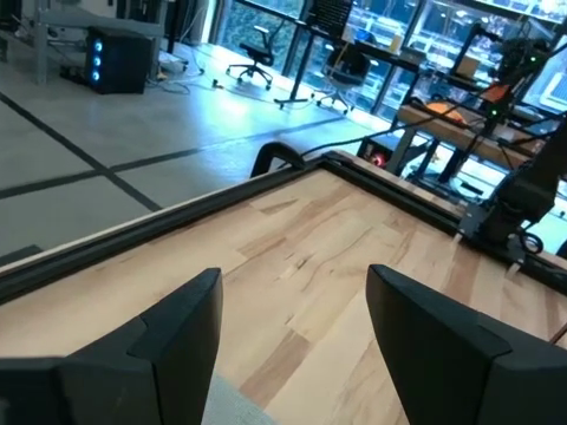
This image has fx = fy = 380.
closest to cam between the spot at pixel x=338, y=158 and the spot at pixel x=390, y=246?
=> the spot at pixel x=390, y=246
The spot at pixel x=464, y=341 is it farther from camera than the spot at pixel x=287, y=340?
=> no
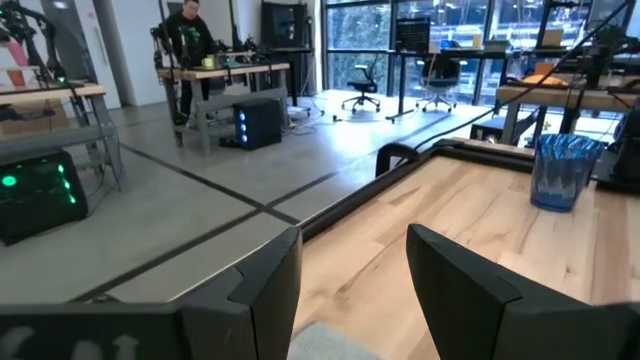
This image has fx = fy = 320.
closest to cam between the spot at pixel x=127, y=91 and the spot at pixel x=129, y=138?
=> the spot at pixel x=129, y=138
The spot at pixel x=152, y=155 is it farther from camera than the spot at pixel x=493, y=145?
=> yes
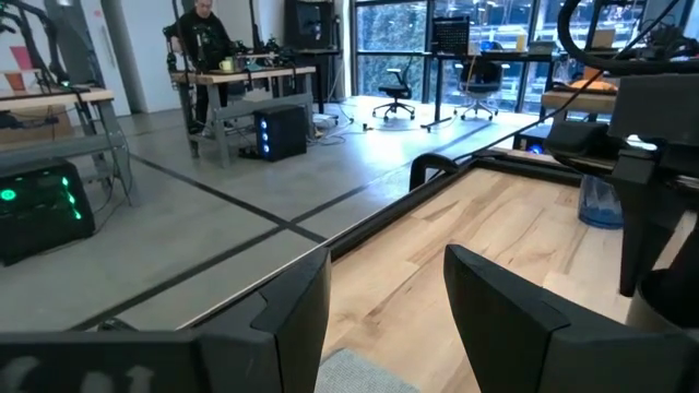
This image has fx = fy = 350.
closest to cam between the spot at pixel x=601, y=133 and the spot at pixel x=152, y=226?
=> the spot at pixel x=601, y=133
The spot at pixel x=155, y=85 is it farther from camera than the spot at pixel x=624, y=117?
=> yes
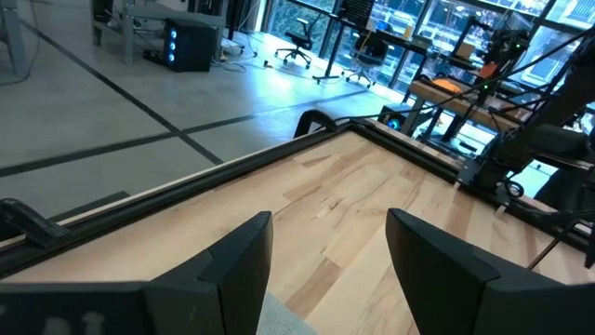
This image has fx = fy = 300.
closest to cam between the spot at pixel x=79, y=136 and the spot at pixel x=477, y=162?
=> the spot at pixel x=477, y=162
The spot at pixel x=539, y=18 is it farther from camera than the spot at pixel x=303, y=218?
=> yes
